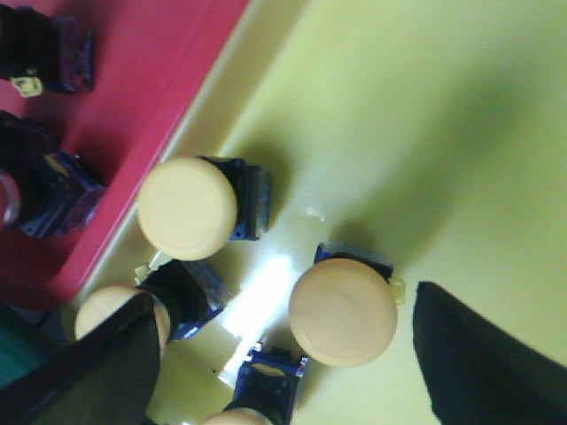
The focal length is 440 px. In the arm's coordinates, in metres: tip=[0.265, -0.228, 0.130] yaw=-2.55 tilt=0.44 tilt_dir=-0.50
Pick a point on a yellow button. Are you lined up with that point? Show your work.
Yellow button: at (343, 316)
Spot straight below the gripper: (319, 288)
Error right in the picture: about 0.009 m
Error up in the picture: about -0.011 m
Picture right, in the arm's axes = (cos(yaw), sin(yaw)) = (cos(-2.55), sin(-2.55)) = (-0.830, -0.558)
Picture up, in the arm's axes = (-sin(yaw), cos(yaw)) = (0.558, -0.830)
Move = error right * picture right + error up * picture up = 0.009 * (-0.830, -0.558) + (-0.011) * (0.558, -0.830) = (-0.014, 0.004) m
Target = tip + move = (0.265, -0.228) + (-0.014, 0.004) = (0.251, -0.224) m
Length of the move = sqrt((-0.014)^2 + 0.004^2) = 0.015 m
Lined up (within 0.02 m)? 0.015 < 0.02, so yes
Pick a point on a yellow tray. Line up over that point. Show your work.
Yellow tray: at (404, 121)
Spot straight below the gripper: (319, 288)
Error right in the picture: about 0.035 m
Error up in the picture: about 0.073 m
Picture right, in the arm's axes = (cos(yaw), sin(yaw)) = (cos(-2.55), sin(-2.55)) = (-0.830, -0.558)
Picture up, in the arm's axes = (-sin(yaw), cos(yaw)) = (0.558, -0.830)
Move = error right * picture right + error up * picture up = 0.035 * (-0.830, -0.558) + 0.073 * (0.558, -0.830) = (0.012, -0.080) m
Target = tip + move = (0.265, -0.228) + (0.012, -0.080) = (0.277, -0.308) m
Length of the move = sqrt(0.012^2 + (-0.080)^2) = 0.081 m
Lined up already (within 0.02 m)? 0.081 >= 0.02, so no
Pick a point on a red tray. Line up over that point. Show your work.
Red tray: at (158, 48)
Spot straight below the gripper: (319, 288)
Error right in the picture: about -0.091 m
Error up in the picture: about 0.120 m
Picture right, in the arm's axes = (cos(yaw), sin(yaw)) = (cos(-2.55), sin(-2.55)) = (-0.830, -0.558)
Picture up, in the arm's axes = (-sin(yaw), cos(yaw)) = (0.558, -0.830)
Move = error right * picture right + error up * picture up = -0.091 * (-0.830, -0.558) + 0.120 * (0.558, -0.830) = (0.142, -0.049) m
Target = tip + move = (0.265, -0.228) + (0.142, -0.049) = (0.407, -0.277) m
Length of the move = sqrt(0.142^2 + (-0.049)^2) = 0.150 m
Lined up already (within 0.02 m)? 0.150 >= 0.02, so no
